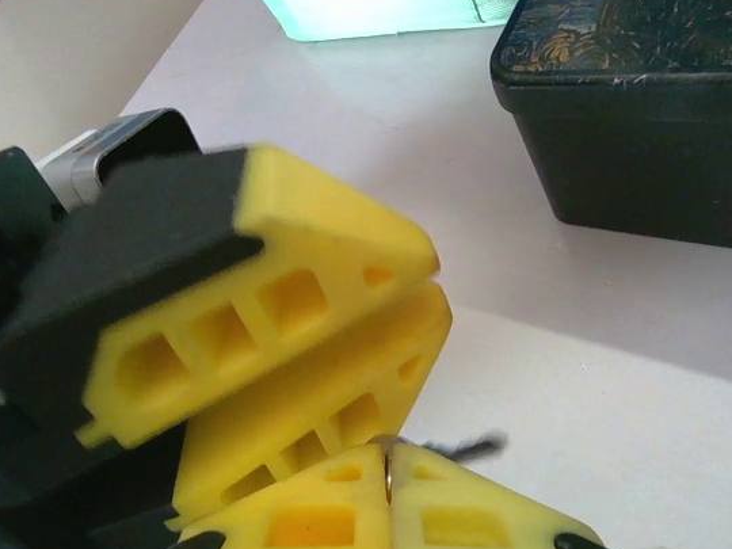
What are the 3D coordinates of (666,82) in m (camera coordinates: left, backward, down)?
(-0.080, -0.140, -0.052)

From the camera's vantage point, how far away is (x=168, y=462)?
9.7 centimetres

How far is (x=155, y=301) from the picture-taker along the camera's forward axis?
0.073 metres

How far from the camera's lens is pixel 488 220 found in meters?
0.254

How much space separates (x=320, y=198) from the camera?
0.289 feet

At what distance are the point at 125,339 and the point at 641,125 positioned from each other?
15.3 centimetres

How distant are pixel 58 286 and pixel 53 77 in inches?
23.38

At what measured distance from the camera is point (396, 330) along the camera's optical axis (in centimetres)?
10.3

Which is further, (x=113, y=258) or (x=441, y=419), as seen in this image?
(x=441, y=419)

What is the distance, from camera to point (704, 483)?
6.34 inches

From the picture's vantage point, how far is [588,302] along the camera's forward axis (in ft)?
0.685

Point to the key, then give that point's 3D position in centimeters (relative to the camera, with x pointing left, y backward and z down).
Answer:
(388,465), at (-0.4, -8.2, 3.0)

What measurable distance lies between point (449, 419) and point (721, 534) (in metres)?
0.097

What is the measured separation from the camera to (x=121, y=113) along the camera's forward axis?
1.847 feet

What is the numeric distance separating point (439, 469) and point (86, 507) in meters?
0.065

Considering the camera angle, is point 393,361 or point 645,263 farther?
point 645,263

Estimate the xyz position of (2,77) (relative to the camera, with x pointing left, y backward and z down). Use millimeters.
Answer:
(352, -526, -190)
